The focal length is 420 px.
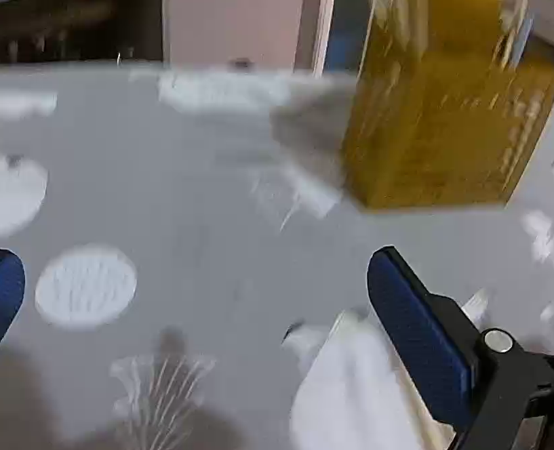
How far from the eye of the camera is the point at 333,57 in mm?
1472

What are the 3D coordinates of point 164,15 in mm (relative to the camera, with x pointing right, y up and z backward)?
(-274, 523, -932)

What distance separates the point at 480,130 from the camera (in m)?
0.275

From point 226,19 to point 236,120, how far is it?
879 mm

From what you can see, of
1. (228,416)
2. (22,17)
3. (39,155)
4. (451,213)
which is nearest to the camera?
(228,416)

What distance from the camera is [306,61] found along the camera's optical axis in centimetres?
141.5

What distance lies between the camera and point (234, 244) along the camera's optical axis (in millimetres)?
274

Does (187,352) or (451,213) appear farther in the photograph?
(451,213)

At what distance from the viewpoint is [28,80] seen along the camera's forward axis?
0.363m

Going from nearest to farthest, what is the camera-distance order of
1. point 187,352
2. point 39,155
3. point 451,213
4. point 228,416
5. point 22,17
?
point 228,416, point 187,352, point 39,155, point 451,213, point 22,17

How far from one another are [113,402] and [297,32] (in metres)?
1.373

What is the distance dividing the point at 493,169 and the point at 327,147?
147mm

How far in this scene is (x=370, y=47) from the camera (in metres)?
0.283

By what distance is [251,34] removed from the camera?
1196mm

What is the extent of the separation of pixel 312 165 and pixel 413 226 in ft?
0.316

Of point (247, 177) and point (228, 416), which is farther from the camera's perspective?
point (247, 177)

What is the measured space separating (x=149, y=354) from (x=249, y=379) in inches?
2.14

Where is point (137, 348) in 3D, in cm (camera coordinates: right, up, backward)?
(-7.2, -6.9, -21.3)

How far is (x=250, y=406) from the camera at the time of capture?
8.02 inches

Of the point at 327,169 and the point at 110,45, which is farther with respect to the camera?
the point at 110,45

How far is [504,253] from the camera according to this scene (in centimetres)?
30.2

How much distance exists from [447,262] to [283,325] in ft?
0.436

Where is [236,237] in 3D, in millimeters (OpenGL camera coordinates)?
(-27, -8, -278)
